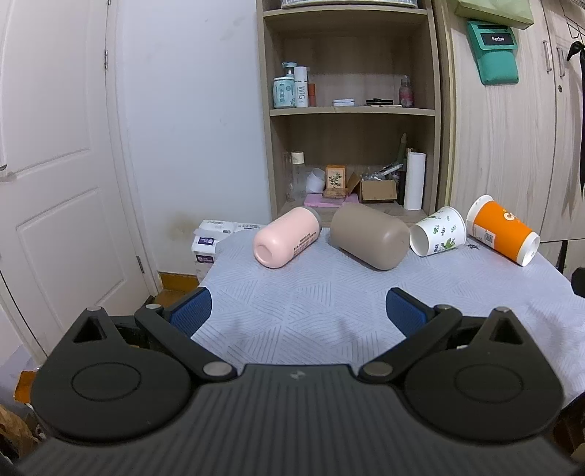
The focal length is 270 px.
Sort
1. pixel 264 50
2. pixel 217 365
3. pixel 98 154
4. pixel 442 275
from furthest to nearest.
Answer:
1. pixel 98 154
2. pixel 264 50
3. pixel 442 275
4. pixel 217 365

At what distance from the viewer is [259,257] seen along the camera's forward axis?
38.4 centimetres

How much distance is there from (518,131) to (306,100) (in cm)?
62.1

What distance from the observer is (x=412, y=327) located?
0.108 metres

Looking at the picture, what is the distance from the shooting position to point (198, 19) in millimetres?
898

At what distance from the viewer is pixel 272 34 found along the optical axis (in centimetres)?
68.2

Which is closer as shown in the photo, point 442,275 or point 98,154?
point 442,275

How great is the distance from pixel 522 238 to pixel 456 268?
133mm

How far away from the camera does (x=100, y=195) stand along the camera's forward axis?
40.26 inches

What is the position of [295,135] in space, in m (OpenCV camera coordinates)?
(0.000, -0.338, 0.971)

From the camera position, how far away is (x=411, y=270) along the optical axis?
36.4 centimetres

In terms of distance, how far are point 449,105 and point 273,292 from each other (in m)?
0.624

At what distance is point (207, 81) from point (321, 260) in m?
1.007

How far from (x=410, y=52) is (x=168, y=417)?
1.049 metres

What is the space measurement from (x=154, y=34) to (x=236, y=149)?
0.745 metres

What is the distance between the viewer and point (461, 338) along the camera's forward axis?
8.2 centimetres

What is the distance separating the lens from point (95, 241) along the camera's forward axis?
100.2 centimetres

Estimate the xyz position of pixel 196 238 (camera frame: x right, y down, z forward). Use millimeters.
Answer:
(-373, 45, 983)

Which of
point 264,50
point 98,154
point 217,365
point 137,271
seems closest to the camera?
point 217,365

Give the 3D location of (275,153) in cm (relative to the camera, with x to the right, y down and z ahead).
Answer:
(-5.9, -21.5, 77.9)

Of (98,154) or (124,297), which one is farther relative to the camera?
(124,297)

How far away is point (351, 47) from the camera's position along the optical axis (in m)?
0.808

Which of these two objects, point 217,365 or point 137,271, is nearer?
point 217,365
